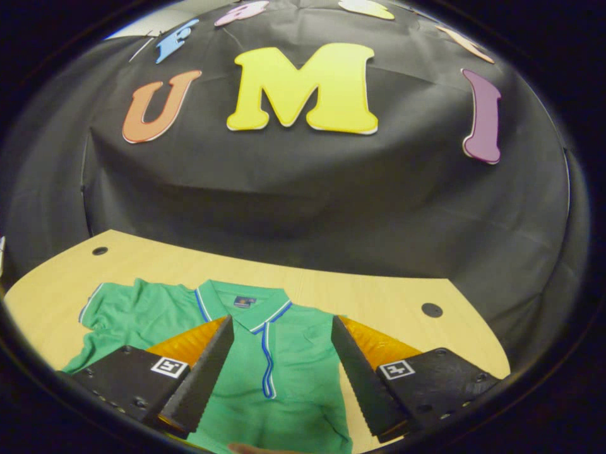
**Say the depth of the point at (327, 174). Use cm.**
40.0 cm

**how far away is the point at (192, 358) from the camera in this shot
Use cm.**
7.1 cm

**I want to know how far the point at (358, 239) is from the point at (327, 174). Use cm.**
18.0 cm

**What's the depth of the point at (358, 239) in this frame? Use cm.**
45.7 cm

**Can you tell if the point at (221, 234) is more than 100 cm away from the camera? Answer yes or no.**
no

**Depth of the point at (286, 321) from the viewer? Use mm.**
285 mm

